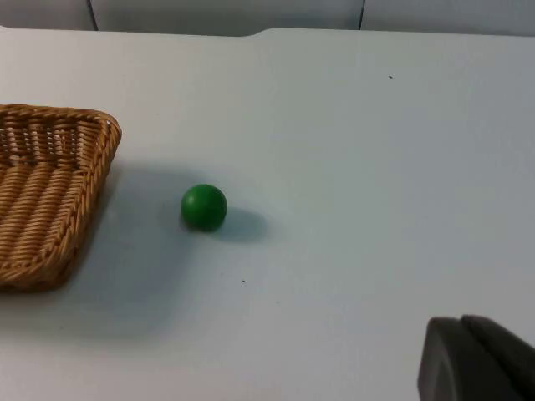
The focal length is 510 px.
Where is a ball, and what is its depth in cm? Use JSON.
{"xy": [205, 206], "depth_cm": 46.6}
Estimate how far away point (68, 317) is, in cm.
42.2
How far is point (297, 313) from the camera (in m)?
0.43
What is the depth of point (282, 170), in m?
0.55
